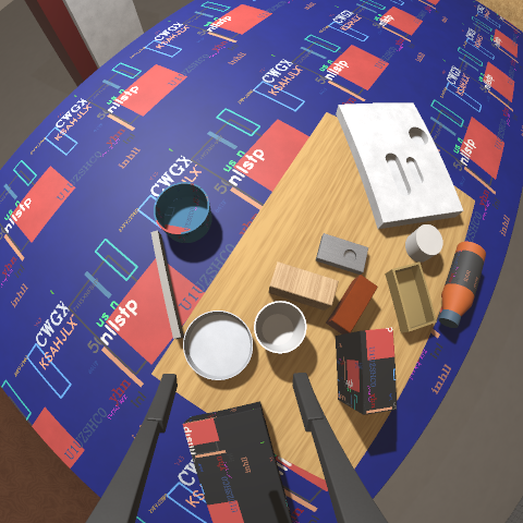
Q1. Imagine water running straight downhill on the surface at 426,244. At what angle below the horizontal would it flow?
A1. 1 degree

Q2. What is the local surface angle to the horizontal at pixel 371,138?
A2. 0 degrees

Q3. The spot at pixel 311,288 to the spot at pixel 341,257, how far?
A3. 7.3 cm

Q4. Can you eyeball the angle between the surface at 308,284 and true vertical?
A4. 90 degrees

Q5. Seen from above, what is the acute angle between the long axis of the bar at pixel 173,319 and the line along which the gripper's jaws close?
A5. 75 degrees

